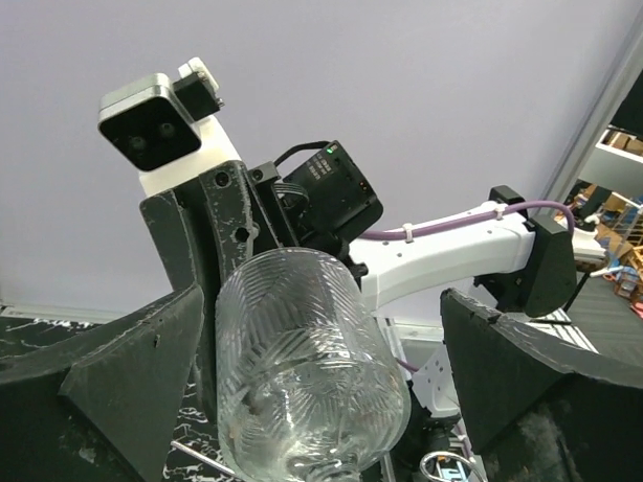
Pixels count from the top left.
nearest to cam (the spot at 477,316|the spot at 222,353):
The spot at 477,316.
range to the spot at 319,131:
67 cm.
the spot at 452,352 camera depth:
13 cm.
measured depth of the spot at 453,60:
63 cm.
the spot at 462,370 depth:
12 cm.
